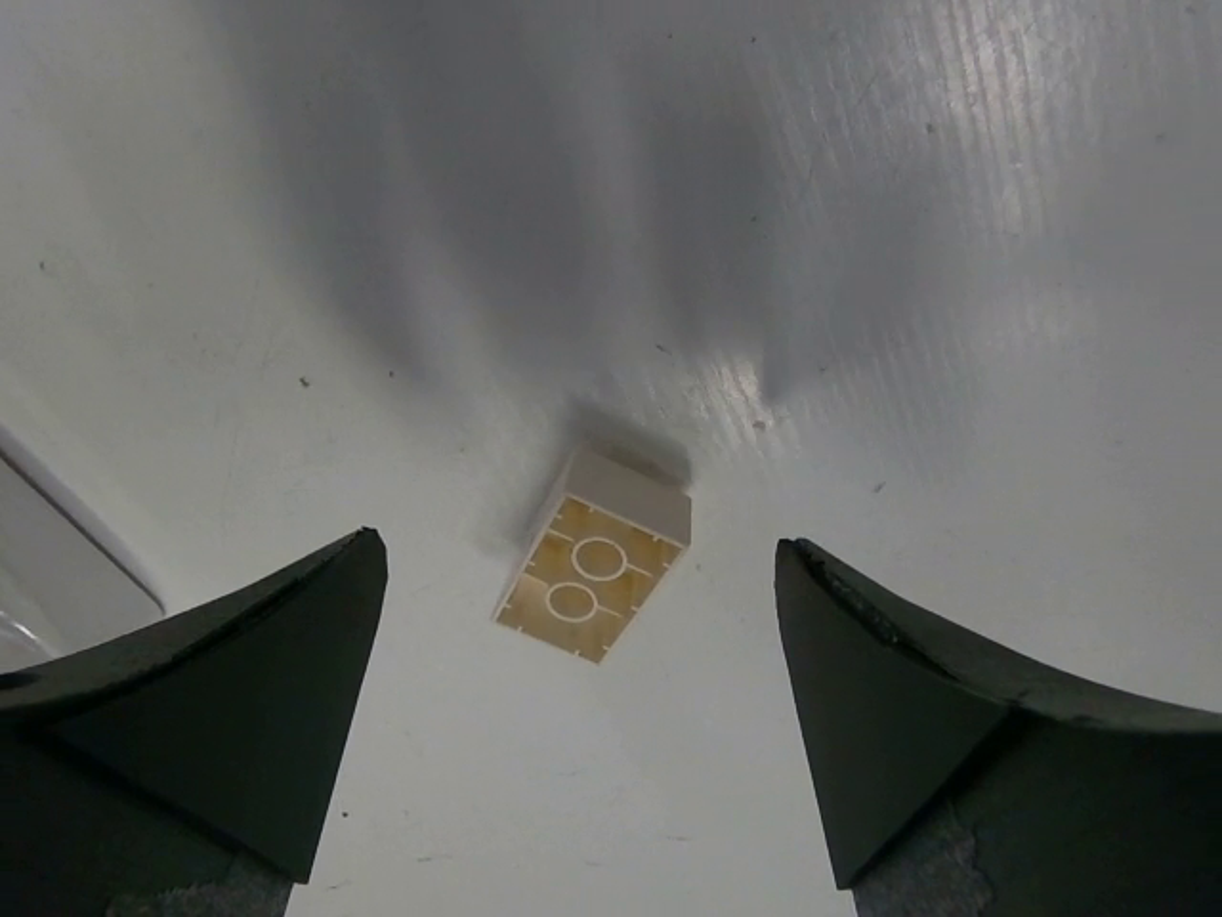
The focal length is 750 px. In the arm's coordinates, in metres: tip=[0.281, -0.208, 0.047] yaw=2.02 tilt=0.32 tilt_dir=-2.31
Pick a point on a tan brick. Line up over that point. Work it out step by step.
Tan brick: pixel (592, 558)
Going straight down, the gripper lands at: (597, 476)
Offset right in the picture ≈ -0.001 m
Offset up in the picture ≈ -0.021 m
Picture right, in the arm's axes = (cos(yaw), sin(yaw)) = (cos(2.02), sin(2.02)) = (-0.434, 0.901)
Picture up, in the arm's axes = (-sin(yaw), cos(yaw)) = (-0.901, -0.434)
Move = offset right × picture right + offset up × picture up = -0.001 × (-0.434, 0.901) + (-0.021) × (-0.901, -0.434) = (0.019, 0.008) m
Goal = tip + move = (0.281, -0.208) + (0.019, 0.008) = (0.300, -0.200) m
Length of the move = √(0.019² + 0.008²) = 0.021 m
Lined up before the move (within 0.02 m)? 0.021 ≥ 0.02, so no
